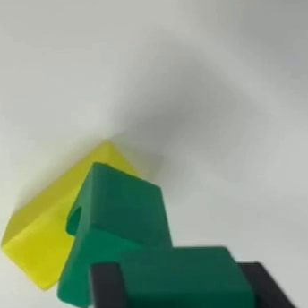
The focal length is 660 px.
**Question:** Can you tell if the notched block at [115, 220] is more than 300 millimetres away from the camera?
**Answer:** no

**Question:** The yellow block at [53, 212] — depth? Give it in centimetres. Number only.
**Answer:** 26.3

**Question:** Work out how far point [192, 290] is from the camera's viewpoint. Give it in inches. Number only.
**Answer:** 6.0

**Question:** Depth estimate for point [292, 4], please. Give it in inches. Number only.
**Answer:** 10.7

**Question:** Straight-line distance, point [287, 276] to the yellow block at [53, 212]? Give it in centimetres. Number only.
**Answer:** 11.9

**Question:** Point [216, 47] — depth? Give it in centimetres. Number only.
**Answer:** 27.5

